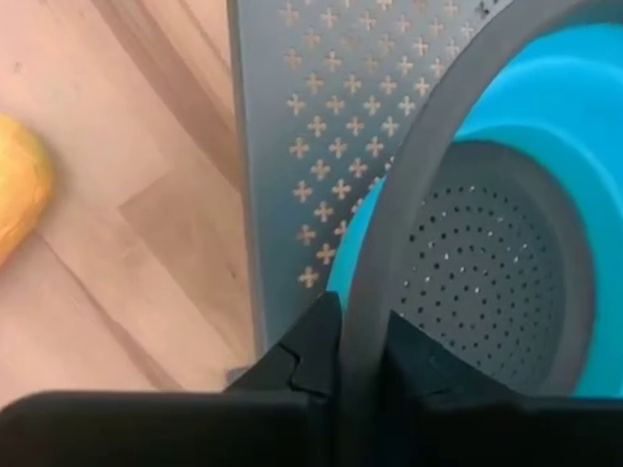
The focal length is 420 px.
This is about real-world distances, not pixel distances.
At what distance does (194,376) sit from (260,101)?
8.50 inches

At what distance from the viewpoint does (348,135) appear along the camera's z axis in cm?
16.8

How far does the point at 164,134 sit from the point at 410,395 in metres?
0.268

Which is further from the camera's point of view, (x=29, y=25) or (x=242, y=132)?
(x=29, y=25)

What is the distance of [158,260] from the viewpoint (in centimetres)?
28.8

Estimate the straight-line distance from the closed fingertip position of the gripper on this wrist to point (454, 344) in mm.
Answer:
77

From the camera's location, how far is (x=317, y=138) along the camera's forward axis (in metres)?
0.164

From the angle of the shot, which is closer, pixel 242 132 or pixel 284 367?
pixel 284 367

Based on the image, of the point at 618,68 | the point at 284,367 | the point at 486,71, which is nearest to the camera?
the point at 284,367

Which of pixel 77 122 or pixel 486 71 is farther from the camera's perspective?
pixel 77 122

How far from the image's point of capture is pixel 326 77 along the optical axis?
16.5 centimetres

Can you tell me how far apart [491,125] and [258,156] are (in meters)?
0.085

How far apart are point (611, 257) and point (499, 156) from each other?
70 mm

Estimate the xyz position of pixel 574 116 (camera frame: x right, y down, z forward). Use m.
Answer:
(0.095, -0.042, 0.151)

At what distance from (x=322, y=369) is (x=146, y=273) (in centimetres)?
24.7

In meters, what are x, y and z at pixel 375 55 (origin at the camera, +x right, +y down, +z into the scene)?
(0.026, -0.073, 0.172)

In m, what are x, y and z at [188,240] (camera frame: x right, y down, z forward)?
(-0.086, 0.005, 0.294)

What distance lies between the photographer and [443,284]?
163 mm

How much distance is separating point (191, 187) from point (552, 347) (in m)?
0.234

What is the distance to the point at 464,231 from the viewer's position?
0.546 feet

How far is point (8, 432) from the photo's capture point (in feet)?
0.111

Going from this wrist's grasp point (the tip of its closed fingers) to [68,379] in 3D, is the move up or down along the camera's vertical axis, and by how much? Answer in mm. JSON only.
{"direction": "down", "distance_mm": 75}

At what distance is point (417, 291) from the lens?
15.9cm

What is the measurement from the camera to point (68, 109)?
0.266 metres

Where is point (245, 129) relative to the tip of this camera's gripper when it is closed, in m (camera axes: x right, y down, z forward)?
(-0.035, -0.058, 0.046)

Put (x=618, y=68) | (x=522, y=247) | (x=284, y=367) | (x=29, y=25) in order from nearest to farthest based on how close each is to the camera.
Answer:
(x=284, y=367)
(x=618, y=68)
(x=522, y=247)
(x=29, y=25)

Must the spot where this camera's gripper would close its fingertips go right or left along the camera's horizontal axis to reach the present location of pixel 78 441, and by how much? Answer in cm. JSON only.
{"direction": "left", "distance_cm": 3.0}
